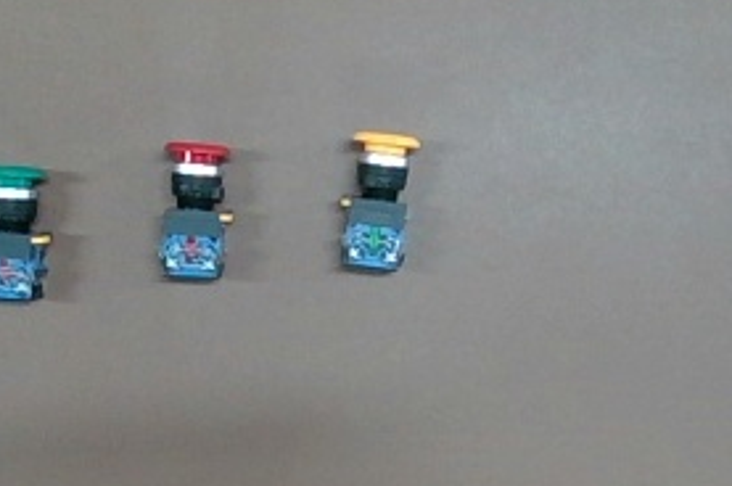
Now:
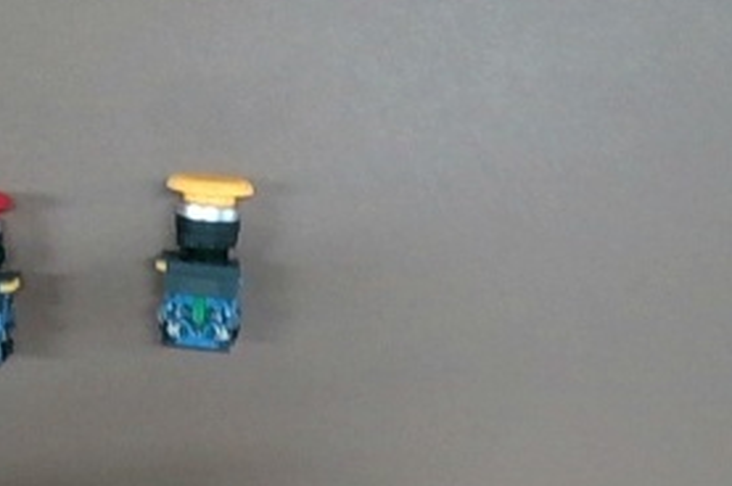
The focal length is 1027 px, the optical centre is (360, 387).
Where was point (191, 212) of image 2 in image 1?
[371, 159]
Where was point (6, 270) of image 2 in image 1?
[224, 207]
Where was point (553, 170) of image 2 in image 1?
[660, 134]
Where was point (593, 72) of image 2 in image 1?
[693, 56]
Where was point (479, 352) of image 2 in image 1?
[597, 284]
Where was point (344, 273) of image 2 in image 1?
[489, 216]
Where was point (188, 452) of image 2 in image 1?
[357, 361]
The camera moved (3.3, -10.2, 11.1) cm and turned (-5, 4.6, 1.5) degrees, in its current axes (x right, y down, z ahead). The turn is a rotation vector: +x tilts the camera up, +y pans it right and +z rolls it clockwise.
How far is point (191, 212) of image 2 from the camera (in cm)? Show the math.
Same point in image 1: (371, 159)
Lens distortion: small
Without the rotation = (371, 159) rotated by (5, -4.6, -1.5) degrees = (280, 63)
Shift in y = 63 - 212 = -149 px
Pixels from centre = 63 - 387 = -324 px
Depth = (focal length · move down - pixels from centre · move ahead) / shift = (1027 · (-10.2) - (-324) · 11.1) / (-149) = (-10475.4 - (-3596.4)) / (-149) = -6879 / (-149) = 46.2 cm
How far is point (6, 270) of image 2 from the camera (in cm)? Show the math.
Same point in image 1: (224, 207)
Lens distortion: small
Without the rotation = (224, 207) rotated by (5, -4.6, -1.5) degrees = (129, 114)
Shift in y = 114 - 270 = -156 px
Pixels from centre = 114 - 387 = -273 px
Depth = (focal length · move down - pixels from centre · move ahead) / shift = (1027 · (-10.2) - (-273) · 11.1) / (-156) = (-10475.4 - (-3030.3)) / (-156) = -7445.1 / (-156) = 47.7 cm
